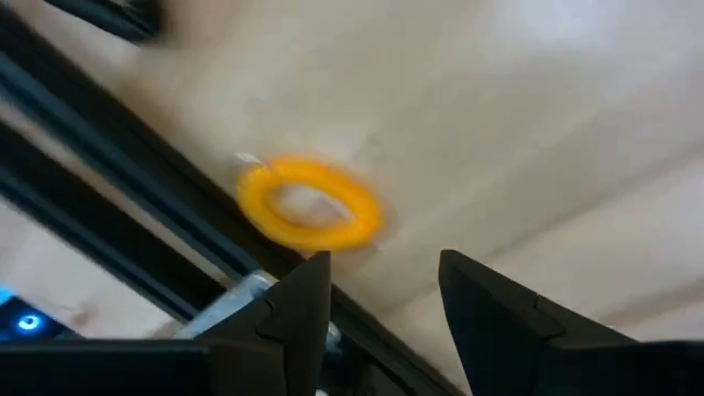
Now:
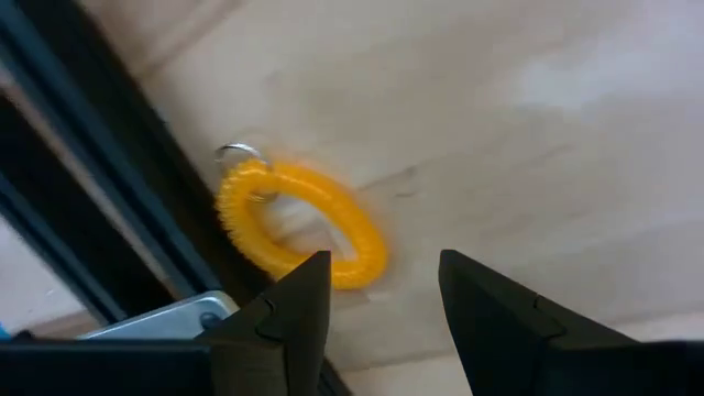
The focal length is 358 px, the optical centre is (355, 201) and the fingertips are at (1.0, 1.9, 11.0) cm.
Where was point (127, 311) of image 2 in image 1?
[196, 306]
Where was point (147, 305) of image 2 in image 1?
[210, 297]
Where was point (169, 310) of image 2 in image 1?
[226, 296]
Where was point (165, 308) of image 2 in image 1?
[222, 295]
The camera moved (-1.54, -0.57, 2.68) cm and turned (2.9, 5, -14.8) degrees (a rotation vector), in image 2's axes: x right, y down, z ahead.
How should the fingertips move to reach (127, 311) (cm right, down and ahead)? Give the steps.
Match in image 1: (196, 306)
Lens distortion: small
Without the rotation = (196, 306) rotated by (-2.9, -5, 14.8) degrees = (129, 280)
Shift in y = 280 - 311 = -31 px
Pixels from centre = 280 - 201 = 79 px
Depth = (focal length * move down - pixels from centre * move ahead) / shift = (358 * (-0.57) - 79 * 2.68) / (-31) = (-204.06 - 211.72) / (-31) = -415.78 / (-31) = 13.4 cm
Right of the camera ≈ -8.7 cm
Down from the camera ≈ 4.2 cm
Offset = (right, down, depth) - fingertips = (-8.7, 4.2, 13.4) - (1.0, 1.9, 11.0) = (-9.7, 2.3, 2.4) cm
Between the fingers? no
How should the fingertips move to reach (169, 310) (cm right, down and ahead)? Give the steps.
Match in image 1: (226, 296)
Lens distortion: small
Without the rotation = (226, 296) rotated by (-2.9, -5, 14.8) degrees = (164, 277)
Shift in y = 277 - 310 = -33 px
Pixels from centre = 277 - 201 = 76 px
Depth = (focal length * move down - pixels from centre * move ahead) / shift = (358 * (-0.57) - 76 * 2.68) / (-33) = (-204.06 - 203.68) / (-33) = -407.74 / (-33) = 12.4 cm
Right of the camera = (x - centre x) * depth / focal length = (169 - 355) * 12.4 / 358 = -6.4 cm
Down from the camera = (y - centre y) * depth / focal length = (310 - 201) * 12.4 / 358 = 3.8 cm
Offset = (right, down, depth) - fingertips = (-6.4, 3.8, 12.4) - (1.0, 1.9, 11.0) = (-7.4, 1.9, 1.4) cm
Between the fingers? no
